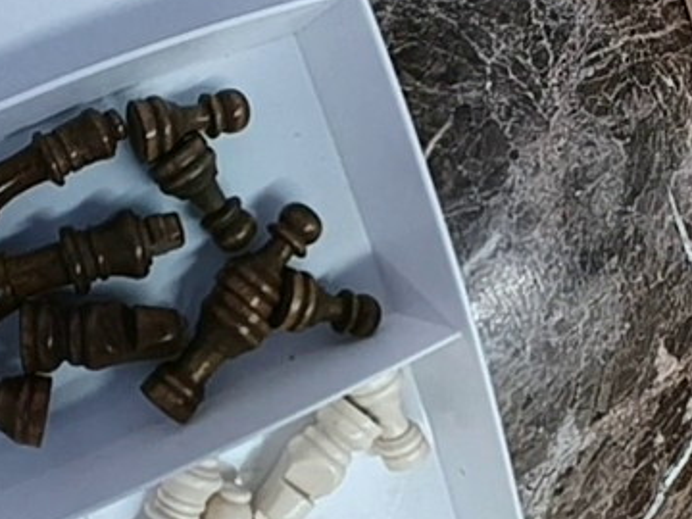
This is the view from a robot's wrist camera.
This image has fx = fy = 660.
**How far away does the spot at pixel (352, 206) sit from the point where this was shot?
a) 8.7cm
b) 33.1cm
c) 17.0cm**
c

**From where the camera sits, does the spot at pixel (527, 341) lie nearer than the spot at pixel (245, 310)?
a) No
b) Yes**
a

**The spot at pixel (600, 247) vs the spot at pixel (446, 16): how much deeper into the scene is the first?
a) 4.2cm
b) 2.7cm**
b

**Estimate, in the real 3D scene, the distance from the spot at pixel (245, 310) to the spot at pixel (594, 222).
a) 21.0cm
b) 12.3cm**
b

